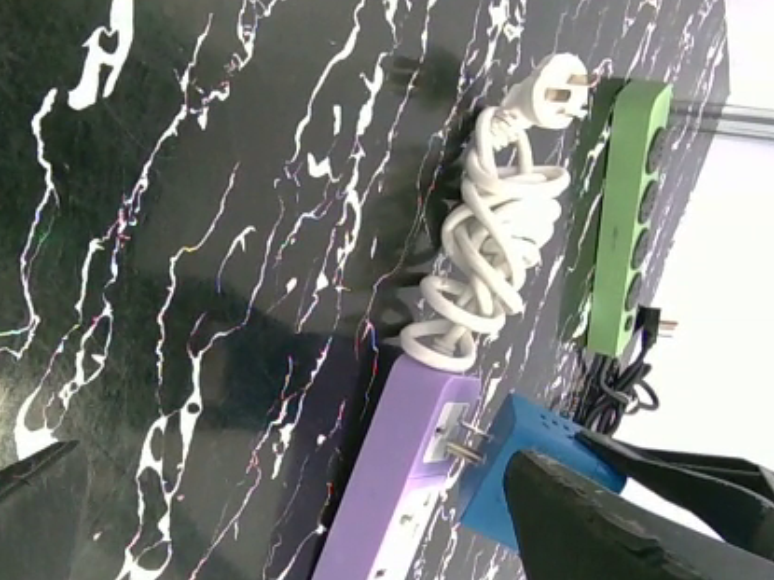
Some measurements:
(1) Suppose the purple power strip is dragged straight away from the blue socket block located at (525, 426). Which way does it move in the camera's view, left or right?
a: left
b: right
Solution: a: left
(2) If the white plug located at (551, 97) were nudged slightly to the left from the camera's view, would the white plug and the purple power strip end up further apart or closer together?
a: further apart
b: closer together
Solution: b: closer together
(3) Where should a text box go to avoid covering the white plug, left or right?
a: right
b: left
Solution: b: left
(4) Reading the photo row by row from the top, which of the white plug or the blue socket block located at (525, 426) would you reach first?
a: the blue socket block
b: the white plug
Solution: b: the white plug
